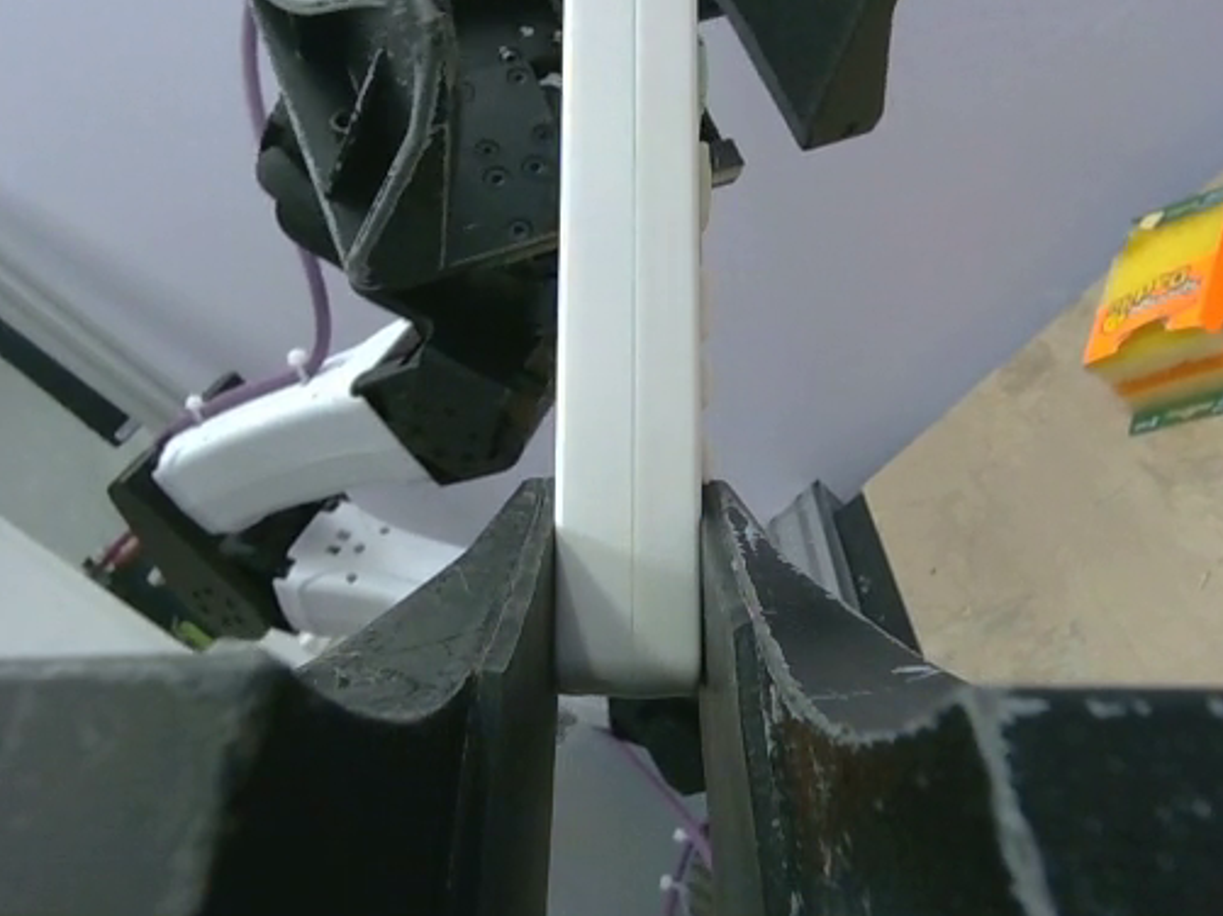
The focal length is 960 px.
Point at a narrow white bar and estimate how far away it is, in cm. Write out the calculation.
Position in the image: (629, 381)
Edges: (563, 238), (697, 238)
Span in the image = 697 - 563 = 134 px
True span: about 1.8 cm
Depth = focal length * true span / span in the image = 960 * 1.8 / 134 = 12.9 cm
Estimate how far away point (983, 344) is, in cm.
72.2
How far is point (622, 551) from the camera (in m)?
0.119
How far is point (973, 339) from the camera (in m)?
0.722
